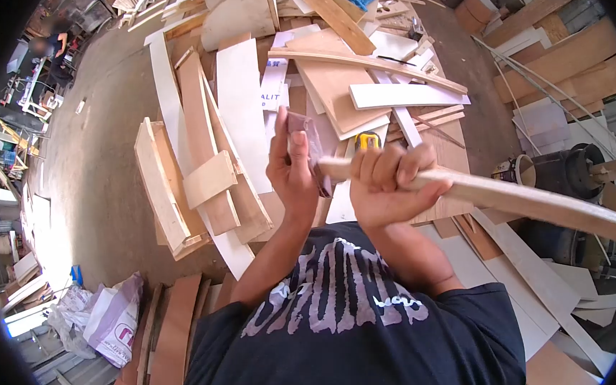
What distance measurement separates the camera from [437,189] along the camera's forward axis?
0.555ft

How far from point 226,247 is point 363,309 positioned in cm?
51.4

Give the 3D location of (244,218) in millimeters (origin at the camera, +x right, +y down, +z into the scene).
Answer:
(-177, 73, 594)

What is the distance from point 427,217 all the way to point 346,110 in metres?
0.45

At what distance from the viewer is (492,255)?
0.99 metres

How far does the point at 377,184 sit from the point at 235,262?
561 mm

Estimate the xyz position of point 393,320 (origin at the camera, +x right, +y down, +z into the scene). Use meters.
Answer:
(0.096, 0.148, 0.210)

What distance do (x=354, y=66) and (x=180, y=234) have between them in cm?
76.4

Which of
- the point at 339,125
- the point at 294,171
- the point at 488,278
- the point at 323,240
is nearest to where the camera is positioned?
the point at 294,171

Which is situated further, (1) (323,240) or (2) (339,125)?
(2) (339,125)

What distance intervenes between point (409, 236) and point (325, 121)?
499 mm

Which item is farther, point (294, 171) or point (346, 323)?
point (294, 171)

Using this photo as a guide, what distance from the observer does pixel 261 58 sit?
62.1 centimetres

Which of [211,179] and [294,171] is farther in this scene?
[211,179]

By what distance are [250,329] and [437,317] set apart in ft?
0.77

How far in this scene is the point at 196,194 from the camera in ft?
1.96

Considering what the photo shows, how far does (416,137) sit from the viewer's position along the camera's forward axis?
649mm

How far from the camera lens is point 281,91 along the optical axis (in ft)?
2.14

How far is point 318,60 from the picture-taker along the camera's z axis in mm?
630

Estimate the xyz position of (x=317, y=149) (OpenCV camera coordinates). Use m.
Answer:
(0.013, -0.059, 0.297)

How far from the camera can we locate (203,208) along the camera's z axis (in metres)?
0.62

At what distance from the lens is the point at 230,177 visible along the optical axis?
550 mm

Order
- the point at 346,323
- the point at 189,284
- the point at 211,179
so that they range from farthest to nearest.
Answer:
the point at 189,284
the point at 211,179
the point at 346,323
